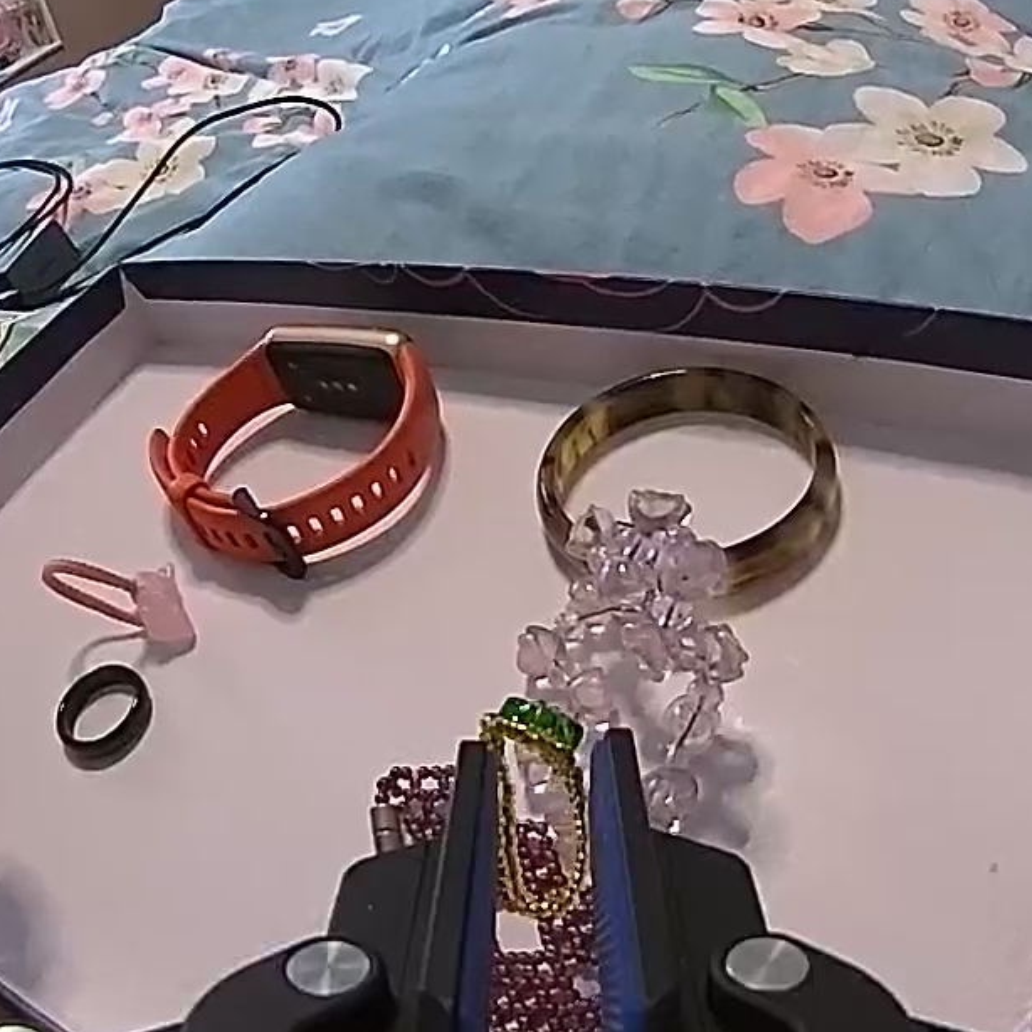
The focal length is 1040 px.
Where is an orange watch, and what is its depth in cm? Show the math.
Location: (375, 375)
Edge pixels: (196, 538), (418, 349)
Apparent span = sqrt((418 - 196)**2 + (538 - 349)**2) = 292 px
Actual span ~ 6.6 cm
Distance from the camera = focal length * actual span / apparent span = 1040 * 6.6 / 292 = 23.5 cm
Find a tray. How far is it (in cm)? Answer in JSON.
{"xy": [982, 716], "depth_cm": 16.4}
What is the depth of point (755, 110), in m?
0.458
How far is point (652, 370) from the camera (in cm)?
23.5
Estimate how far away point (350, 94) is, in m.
0.788
